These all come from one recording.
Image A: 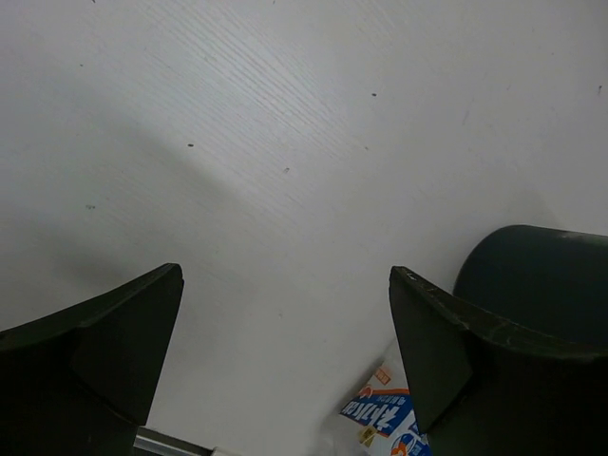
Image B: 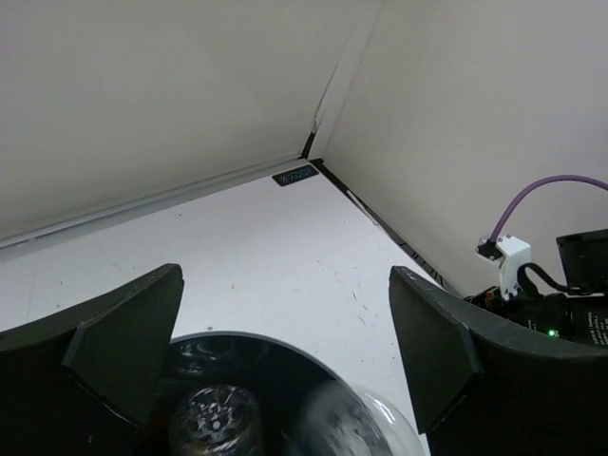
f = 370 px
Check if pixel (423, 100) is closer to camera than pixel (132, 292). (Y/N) N
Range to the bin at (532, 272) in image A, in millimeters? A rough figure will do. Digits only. 326
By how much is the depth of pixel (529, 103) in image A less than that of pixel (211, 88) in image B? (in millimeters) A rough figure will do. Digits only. 180
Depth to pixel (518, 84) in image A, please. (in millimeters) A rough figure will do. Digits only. 368
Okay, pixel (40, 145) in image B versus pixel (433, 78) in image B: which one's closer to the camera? pixel (40, 145) in image B
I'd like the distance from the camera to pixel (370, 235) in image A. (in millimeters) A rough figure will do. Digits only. 340
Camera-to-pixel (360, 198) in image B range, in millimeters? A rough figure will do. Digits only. 852
